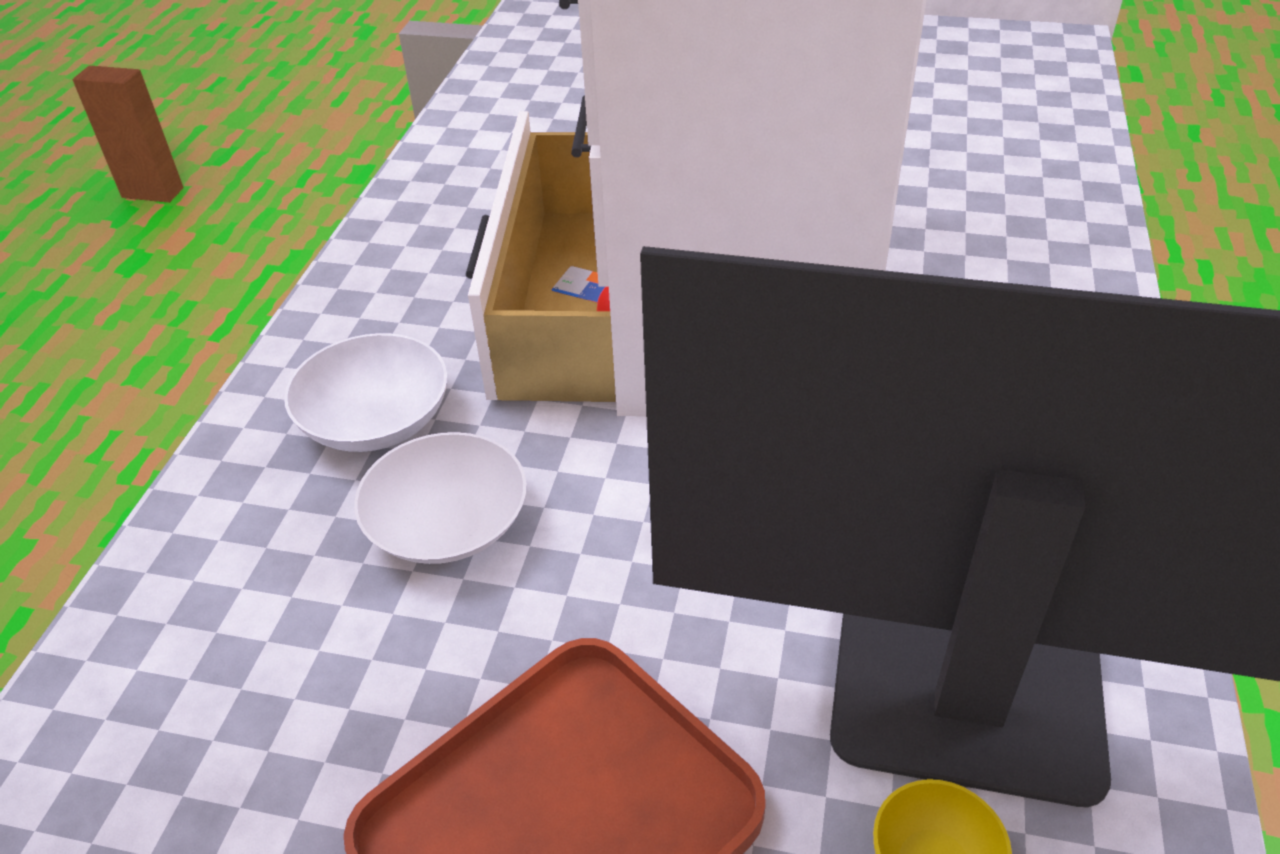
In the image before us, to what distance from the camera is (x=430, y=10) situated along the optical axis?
414.0cm

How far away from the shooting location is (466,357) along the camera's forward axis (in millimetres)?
1275

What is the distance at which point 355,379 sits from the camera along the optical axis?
48.54 inches

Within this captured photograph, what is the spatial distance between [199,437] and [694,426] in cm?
66.3

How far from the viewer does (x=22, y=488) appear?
241.5 centimetres

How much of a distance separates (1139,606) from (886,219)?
0.40 m

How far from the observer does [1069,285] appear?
133.6cm

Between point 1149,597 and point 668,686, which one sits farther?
point 668,686

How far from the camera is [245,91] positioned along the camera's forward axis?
371.9cm

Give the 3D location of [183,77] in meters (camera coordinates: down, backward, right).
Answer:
(-1.208, -3.808, -1.578)

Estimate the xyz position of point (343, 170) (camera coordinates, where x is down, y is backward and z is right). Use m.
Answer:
(-0.776, -3.332, -0.897)

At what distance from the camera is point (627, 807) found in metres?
0.87

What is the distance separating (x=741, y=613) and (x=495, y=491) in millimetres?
279

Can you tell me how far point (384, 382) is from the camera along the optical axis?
1.24m

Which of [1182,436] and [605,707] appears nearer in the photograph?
[1182,436]

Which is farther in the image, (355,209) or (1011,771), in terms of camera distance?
(355,209)

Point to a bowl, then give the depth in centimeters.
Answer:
[440, 497], 111.3 centimeters

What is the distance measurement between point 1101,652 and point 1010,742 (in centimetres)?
10.7
